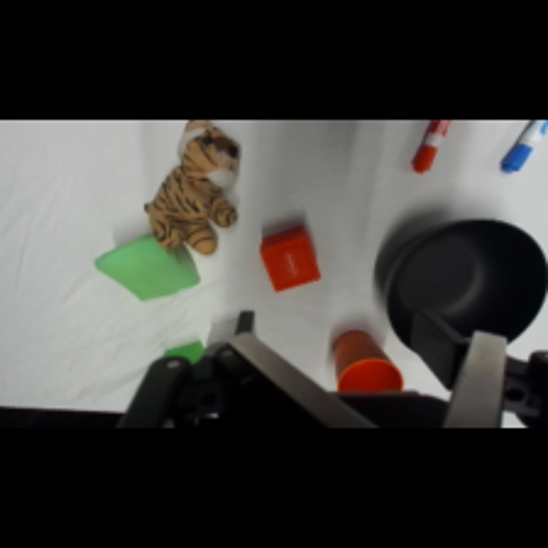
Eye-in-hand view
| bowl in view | true |
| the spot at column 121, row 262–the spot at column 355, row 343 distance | 0.302 metres |
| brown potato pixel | no brown potato in view |
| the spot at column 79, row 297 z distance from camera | 0.415 metres |
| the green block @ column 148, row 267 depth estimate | 0.347 metres |
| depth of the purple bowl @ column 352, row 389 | not found |
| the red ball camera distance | not in this picture |
